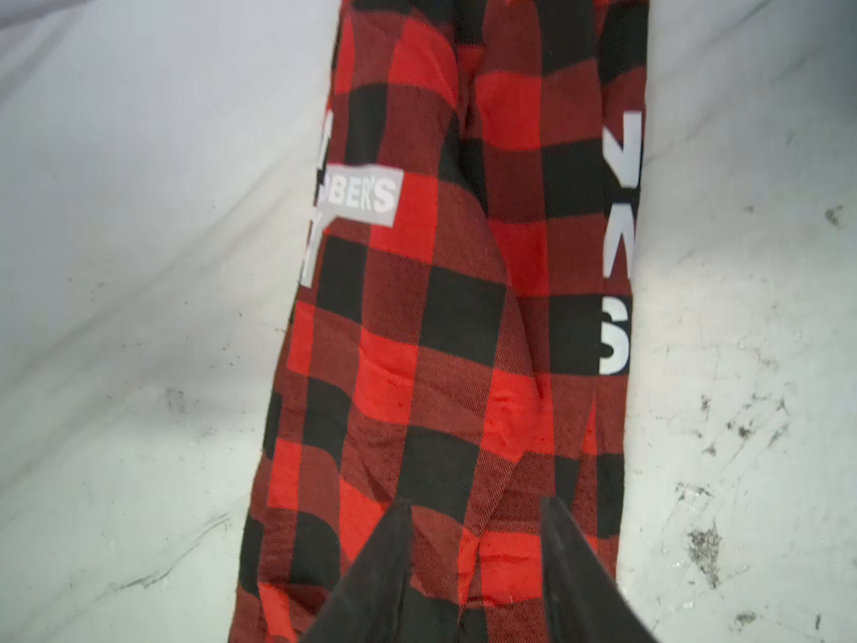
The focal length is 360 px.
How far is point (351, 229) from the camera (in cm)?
19.0
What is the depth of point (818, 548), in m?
0.176
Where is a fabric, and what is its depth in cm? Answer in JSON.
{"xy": [450, 400], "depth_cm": 17.7}
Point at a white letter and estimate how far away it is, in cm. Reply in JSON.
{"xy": [614, 336], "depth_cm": 18.7}
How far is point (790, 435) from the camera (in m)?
0.180
